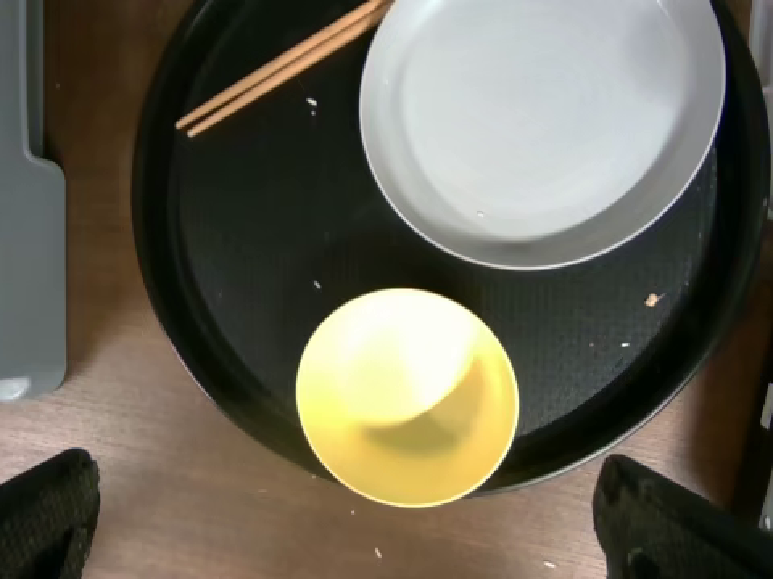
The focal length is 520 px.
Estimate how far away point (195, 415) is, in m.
0.373
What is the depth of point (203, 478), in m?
0.374
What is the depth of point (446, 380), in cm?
31.8
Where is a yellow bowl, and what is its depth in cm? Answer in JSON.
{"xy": [406, 378], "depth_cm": 32.4}
